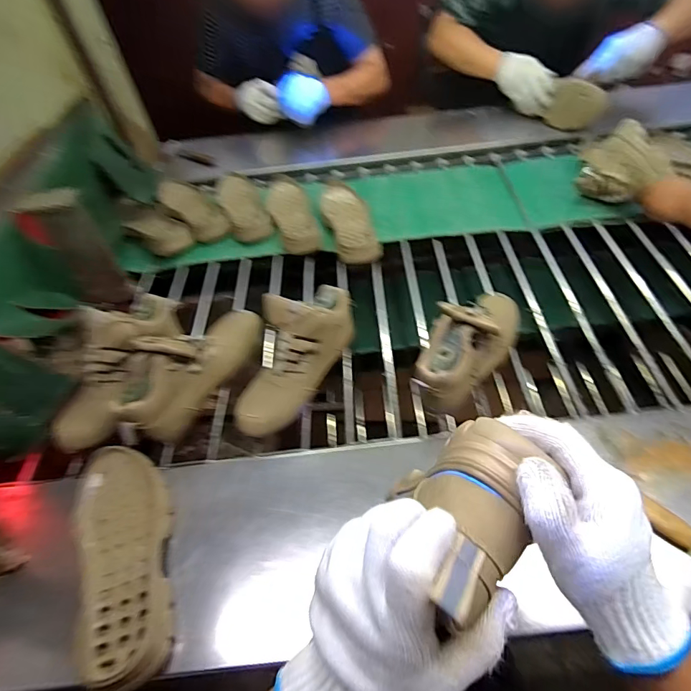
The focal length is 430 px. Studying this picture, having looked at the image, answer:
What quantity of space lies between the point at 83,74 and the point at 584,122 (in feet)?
3.88

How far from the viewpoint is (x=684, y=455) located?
1.745 ft

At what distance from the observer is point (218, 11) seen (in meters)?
1.10

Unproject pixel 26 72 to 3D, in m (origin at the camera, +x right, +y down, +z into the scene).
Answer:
(-0.573, -0.494, 0.806)

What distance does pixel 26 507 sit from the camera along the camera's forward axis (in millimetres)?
632

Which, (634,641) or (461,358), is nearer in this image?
(634,641)

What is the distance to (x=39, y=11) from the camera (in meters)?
0.83

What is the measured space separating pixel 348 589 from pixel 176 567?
1.186 feet

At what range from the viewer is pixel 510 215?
0.94 meters

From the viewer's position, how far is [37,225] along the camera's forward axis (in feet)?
2.29

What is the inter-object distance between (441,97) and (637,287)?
35.75 inches

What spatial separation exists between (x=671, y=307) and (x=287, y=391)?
2.297ft

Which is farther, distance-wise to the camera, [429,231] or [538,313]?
[429,231]

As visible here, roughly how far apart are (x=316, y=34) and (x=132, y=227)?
0.73 metres

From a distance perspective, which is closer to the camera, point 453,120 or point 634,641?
point 634,641

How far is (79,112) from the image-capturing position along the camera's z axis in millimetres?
921

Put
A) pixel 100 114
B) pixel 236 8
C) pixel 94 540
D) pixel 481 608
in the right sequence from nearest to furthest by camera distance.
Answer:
pixel 481 608, pixel 94 540, pixel 100 114, pixel 236 8

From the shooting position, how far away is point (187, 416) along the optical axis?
2.166 feet

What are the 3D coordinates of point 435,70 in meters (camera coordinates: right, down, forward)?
(0.277, -0.836, 1.293)

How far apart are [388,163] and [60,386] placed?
90.3 centimetres

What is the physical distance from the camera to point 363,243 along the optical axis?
0.89m

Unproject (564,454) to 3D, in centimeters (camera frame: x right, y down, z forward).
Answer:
(14.6, 7.2, 27.6)

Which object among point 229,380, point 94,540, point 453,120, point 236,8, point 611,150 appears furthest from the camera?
point 453,120
